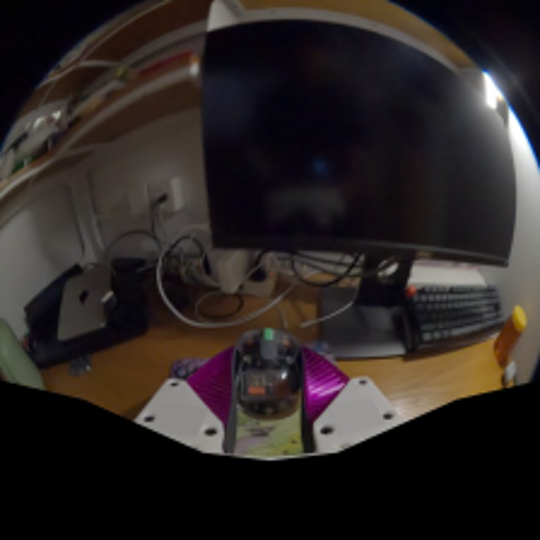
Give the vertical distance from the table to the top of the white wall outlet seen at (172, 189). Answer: approximately 24.7 centimeters
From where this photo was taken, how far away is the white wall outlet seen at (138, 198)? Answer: approximately 48.2 centimeters
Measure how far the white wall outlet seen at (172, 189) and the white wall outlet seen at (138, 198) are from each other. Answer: approximately 12.4 centimeters
